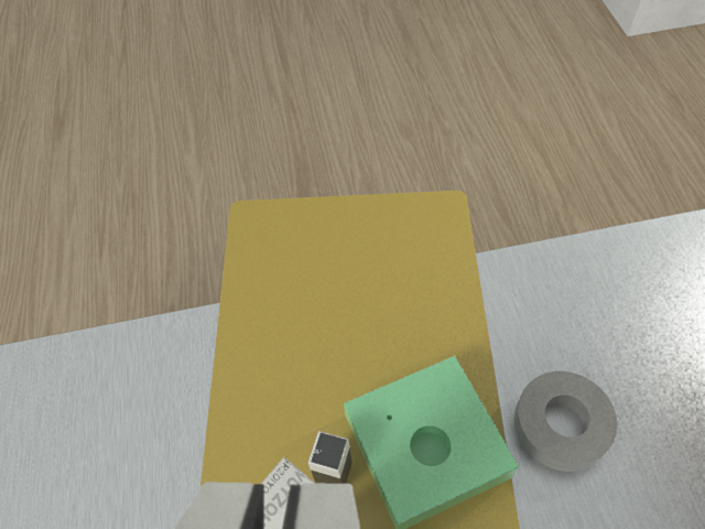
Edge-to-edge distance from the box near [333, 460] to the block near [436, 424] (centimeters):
1 centimeter
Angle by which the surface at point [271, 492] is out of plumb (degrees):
90°
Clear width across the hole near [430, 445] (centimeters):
3 centimeters
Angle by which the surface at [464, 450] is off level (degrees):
0°
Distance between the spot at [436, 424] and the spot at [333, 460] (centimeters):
8 centimeters
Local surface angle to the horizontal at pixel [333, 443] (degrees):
0°
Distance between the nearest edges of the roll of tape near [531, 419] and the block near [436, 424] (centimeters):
2 centimeters
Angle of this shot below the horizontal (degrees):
56°
